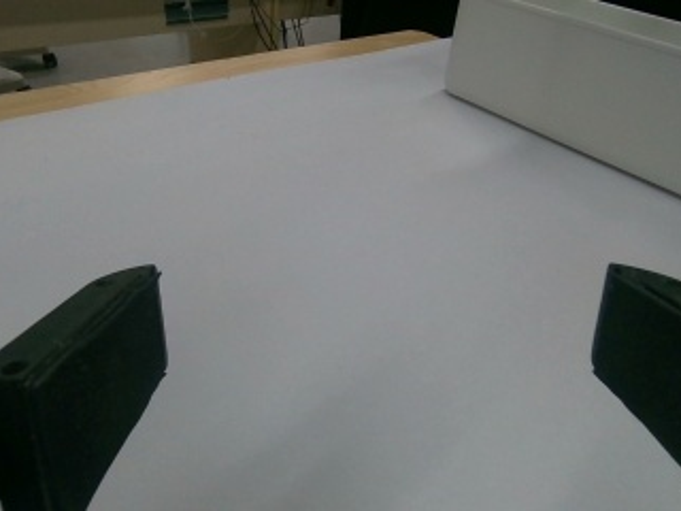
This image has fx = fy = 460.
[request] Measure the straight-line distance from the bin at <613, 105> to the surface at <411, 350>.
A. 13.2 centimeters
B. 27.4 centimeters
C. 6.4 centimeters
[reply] B
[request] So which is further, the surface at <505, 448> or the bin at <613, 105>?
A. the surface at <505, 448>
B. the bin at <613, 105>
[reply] B
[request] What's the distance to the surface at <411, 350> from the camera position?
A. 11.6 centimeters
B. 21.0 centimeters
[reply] B
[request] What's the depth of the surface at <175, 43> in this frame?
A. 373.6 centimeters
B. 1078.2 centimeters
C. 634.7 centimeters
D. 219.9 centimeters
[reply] D
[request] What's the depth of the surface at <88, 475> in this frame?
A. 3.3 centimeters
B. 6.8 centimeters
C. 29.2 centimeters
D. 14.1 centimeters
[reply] B
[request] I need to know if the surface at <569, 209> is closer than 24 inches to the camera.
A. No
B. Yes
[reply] B
